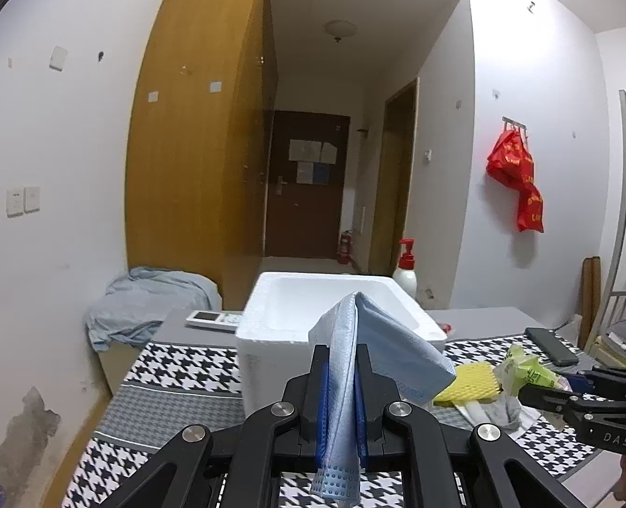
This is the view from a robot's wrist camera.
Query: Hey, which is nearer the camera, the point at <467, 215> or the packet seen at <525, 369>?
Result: The packet seen at <525, 369>
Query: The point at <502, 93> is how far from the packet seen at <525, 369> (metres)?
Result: Around 1.77 m
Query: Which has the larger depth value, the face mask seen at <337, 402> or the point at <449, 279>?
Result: The point at <449, 279>
